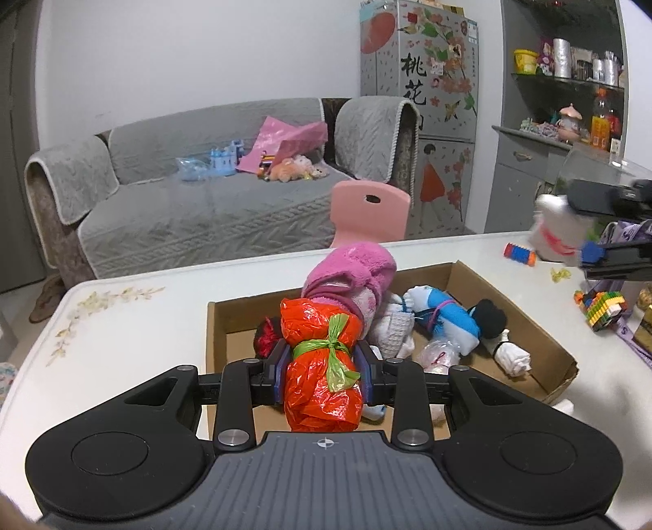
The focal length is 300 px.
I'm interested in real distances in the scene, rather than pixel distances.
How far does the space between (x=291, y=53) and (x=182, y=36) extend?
0.619 metres

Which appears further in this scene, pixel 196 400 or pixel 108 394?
pixel 108 394

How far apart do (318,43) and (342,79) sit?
26.2 centimetres

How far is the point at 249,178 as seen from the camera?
121.3cm

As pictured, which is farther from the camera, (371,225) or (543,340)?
(371,225)

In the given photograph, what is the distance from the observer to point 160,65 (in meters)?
1.144

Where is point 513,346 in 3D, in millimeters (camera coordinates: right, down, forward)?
(199, 73, 273)

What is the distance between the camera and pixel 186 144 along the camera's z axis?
130.1 cm

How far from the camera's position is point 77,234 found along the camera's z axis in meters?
0.878

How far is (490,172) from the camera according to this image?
1.293 m

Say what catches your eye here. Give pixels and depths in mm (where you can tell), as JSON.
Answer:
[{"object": "white table", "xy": [122, 326], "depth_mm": 341}, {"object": "cardboard box", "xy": [558, 347], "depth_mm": 237}, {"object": "orange-and-blue toy", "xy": [520, 253], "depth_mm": 490}, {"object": "pink fleece roll", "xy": [354, 277], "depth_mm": 228}, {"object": "yellow band", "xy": [558, 275]}, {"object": "pink chair", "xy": [368, 214], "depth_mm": 933}]

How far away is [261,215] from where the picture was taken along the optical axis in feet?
3.430

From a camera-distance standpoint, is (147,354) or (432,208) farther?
(432,208)

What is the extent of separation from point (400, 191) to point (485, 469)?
34.99 inches

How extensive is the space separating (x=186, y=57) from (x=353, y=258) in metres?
1.644

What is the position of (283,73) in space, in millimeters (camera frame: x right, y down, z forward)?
(-224, -1095, 1367)

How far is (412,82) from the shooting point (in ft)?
3.658

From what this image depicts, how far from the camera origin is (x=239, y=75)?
4.299 ft
